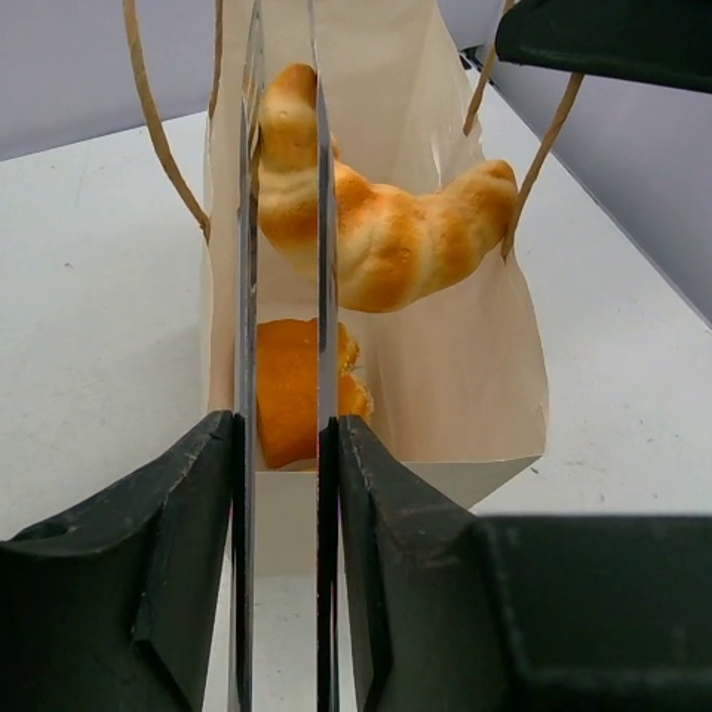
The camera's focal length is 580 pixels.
**What's the along-axis gap between the gripper tips and the fake bread @ <285, 340>? (Unit: inches) Return JSON.**
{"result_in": 8.5}

